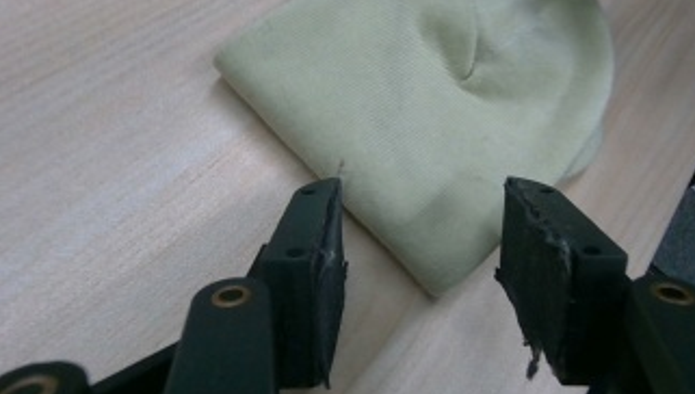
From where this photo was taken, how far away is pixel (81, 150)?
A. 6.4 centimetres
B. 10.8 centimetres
B
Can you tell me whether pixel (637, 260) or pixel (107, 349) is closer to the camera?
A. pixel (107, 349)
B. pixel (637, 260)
A
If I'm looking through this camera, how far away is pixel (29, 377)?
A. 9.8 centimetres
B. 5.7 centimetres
B
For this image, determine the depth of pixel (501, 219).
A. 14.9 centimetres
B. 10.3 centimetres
B
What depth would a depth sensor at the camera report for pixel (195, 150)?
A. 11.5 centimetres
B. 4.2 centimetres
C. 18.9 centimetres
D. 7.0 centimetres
A
